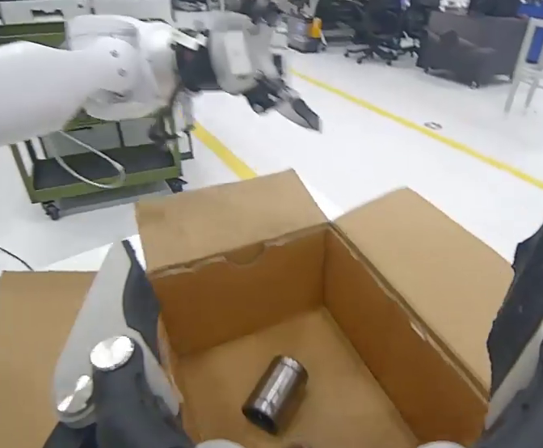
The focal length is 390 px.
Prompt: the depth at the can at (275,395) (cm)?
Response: I'd estimate 43.6 cm.

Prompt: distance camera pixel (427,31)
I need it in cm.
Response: Around 357.0 cm.

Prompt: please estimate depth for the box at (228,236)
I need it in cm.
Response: Around 48.1 cm.

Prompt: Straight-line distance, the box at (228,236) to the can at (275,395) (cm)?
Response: 18.8 cm or so.

